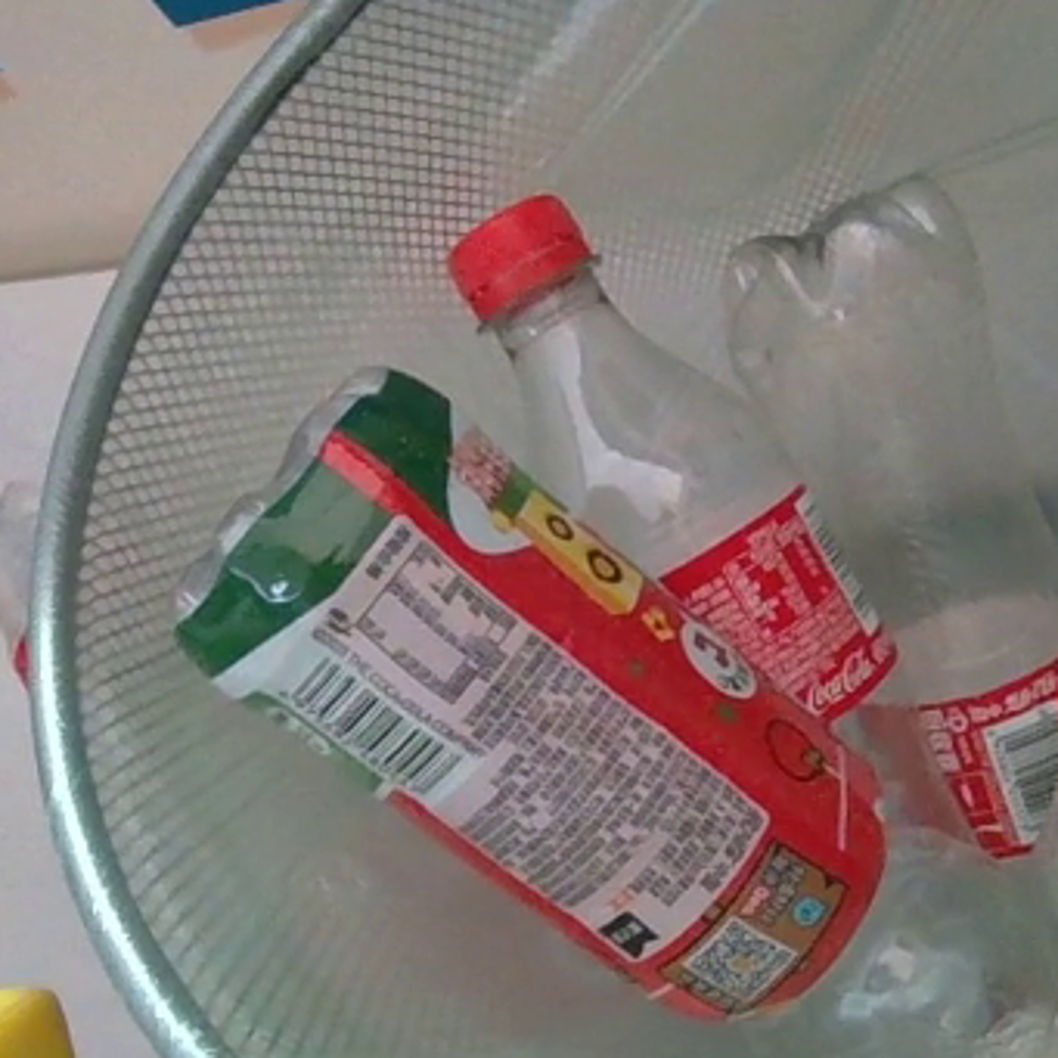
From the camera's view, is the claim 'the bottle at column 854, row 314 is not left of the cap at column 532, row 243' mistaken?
no

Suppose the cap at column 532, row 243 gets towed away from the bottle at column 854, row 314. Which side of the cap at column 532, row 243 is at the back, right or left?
right

